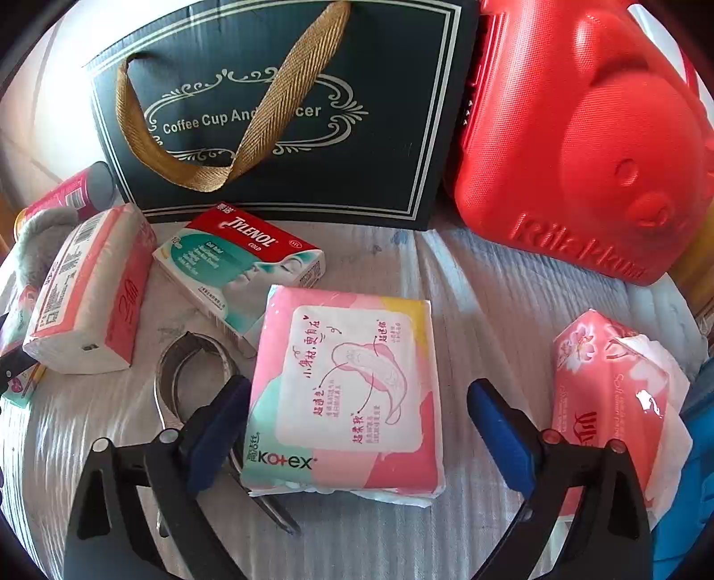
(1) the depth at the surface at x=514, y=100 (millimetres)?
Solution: 98
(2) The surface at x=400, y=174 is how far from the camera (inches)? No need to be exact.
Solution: 7
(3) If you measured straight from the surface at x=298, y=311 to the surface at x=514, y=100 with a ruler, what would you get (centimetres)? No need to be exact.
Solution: 15
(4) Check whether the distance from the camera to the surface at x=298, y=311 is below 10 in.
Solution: yes
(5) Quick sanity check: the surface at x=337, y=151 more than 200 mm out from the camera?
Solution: no
